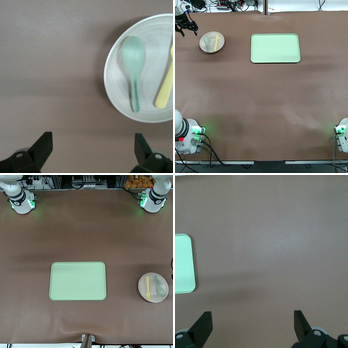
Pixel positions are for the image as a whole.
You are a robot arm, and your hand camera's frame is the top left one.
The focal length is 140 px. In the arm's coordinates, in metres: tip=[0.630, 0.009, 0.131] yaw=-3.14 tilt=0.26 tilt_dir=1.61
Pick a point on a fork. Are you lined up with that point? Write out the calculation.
Fork: pixel (172, 73)
Spot straight below the gripper: (96, 96)
Gap right in the image ≈ 0.146 m
Gap up in the image ≈ 0.048 m
Image right, in the arm's axes = (cos(yaw), sin(yaw)) = (cos(-3.14), sin(-3.14)) = (-1.000, -0.002)
Image up, in the arm's axes = (-sin(yaw), cos(yaw)) = (0.002, -1.000)
Move = gap right · image right + gap up · image up = 0.146 · (-1.000, -0.002) + 0.048 · (0.002, -1.000) = (-0.146, -0.048) m
Goal = tip + move = (0.630, 0.009) + (-0.146, -0.048) = (0.484, -0.039) m
Length of the move = √((-0.146)² + (-0.048)²) = 0.154 m
Lined up (within 0.02 m)? 0.154 ≥ 0.02, so no
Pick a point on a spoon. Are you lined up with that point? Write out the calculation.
Spoon: pixel (133, 61)
Spot straight below the gripper: (96, 96)
Gap right in the image ≈ 0.067 m
Gap up in the image ≈ 0.075 m
Image right, in the arm's axes = (cos(yaw), sin(yaw)) = (cos(-3.14), sin(-3.14)) = (-1.000, -0.002)
Image up, in the arm's axes = (-sin(yaw), cos(yaw)) = (0.002, -1.000)
Move = gap right · image right + gap up · image up = 0.067 · (-1.000, -0.002) + 0.075 · (0.002, -1.000) = (-0.067, -0.075) m
Goal = tip + move = (0.630, 0.009) + (-0.067, -0.075) = (0.563, -0.066) m
Length of the move = √((-0.067)² + (-0.075)²) = 0.101 m
Lined up (within 0.02 m)? 0.101 ≥ 0.02, so no
